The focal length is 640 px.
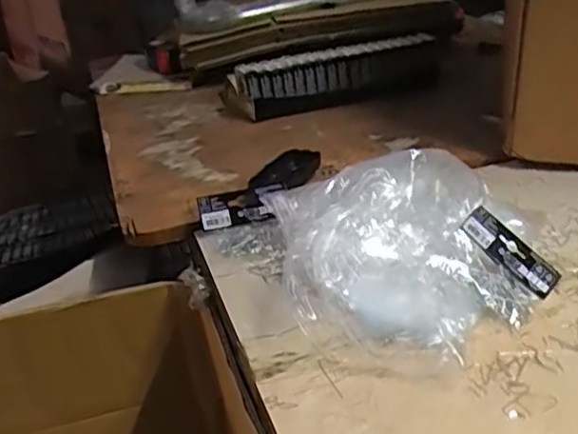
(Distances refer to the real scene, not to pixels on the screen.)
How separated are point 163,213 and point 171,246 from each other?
0.060 metres

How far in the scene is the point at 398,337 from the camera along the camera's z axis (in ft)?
1.764

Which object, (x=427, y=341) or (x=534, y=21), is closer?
(x=427, y=341)

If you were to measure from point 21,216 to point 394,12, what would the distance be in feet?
2.667

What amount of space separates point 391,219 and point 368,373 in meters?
0.181

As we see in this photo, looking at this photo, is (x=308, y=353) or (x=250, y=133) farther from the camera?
(x=250, y=133)

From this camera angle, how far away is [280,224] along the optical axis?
68.3 cm

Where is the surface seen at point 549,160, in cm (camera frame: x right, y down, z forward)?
(32.0, -7.0, 77.7)

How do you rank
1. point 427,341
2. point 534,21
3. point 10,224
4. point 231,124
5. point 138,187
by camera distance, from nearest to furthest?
point 427,341
point 534,21
point 138,187
point 231,124
point 10,224

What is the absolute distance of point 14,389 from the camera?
2.243 ft

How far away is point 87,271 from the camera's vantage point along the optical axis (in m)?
0.774

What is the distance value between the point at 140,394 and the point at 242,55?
1.892ft

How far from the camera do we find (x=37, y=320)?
0.652 m

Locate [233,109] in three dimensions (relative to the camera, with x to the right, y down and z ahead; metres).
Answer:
(-0.083, -0.160, 0.960)

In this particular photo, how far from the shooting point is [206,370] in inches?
28.47

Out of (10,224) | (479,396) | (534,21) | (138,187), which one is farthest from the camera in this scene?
(10,224)

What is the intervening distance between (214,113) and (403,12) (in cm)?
40.4

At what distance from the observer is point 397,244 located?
0.601m

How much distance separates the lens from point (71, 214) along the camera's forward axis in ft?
4.266

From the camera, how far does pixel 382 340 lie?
53.6 cm

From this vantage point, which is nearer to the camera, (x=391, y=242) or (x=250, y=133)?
(x=391, y=242)

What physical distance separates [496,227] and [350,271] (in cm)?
14.5

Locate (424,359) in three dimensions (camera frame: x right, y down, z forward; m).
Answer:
(0.108, 0.114, 0.509)
